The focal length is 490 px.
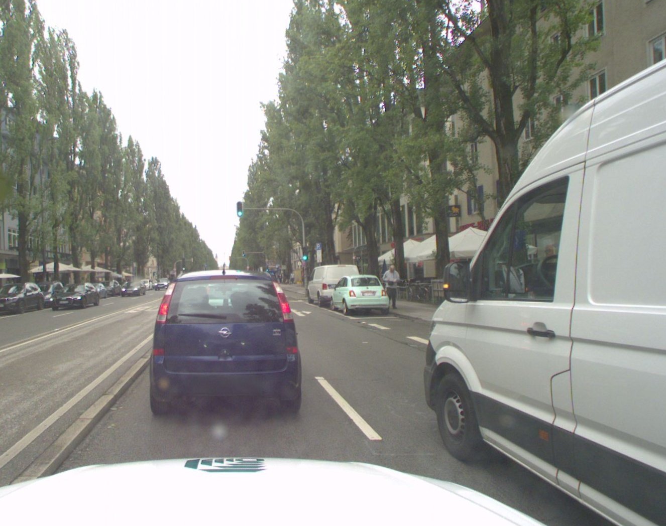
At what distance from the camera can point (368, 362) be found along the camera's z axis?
8.61 metres

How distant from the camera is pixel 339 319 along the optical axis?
1673 centimetres

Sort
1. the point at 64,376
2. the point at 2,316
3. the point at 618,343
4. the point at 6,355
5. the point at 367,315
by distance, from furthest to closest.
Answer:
the point at 2,316
the point at 367,315
the point at 6,355
the point at 64,376
the point at 618,343

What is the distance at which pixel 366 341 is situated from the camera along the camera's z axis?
1133 cm

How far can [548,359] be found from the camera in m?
3.17

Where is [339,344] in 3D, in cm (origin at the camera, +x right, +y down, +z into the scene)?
(5, 175, 1082)

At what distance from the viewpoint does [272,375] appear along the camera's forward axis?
500cm

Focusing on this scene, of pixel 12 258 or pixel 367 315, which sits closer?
pixel 367 315

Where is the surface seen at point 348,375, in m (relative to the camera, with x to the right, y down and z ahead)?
(0.17, 1.67, 7.52)

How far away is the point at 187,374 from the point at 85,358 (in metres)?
4.23

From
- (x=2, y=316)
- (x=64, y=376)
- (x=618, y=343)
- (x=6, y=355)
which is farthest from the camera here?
(x=2, y=316)

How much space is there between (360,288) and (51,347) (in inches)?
459

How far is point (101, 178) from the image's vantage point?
5750 cm

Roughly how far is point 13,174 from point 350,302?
25.9 meters

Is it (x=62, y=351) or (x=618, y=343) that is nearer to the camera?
(x=618, y=343)

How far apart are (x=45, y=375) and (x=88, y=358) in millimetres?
1651

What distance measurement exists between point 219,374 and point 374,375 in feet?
10.4

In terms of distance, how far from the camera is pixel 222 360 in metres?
4.86

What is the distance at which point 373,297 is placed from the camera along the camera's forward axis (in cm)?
1847

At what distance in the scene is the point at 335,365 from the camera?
27.3 feet

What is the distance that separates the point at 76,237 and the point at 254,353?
5105cm

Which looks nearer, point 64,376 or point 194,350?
point 194,350

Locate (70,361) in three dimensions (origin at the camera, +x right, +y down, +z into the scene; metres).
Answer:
(-4.49, 1.67, 7.53)
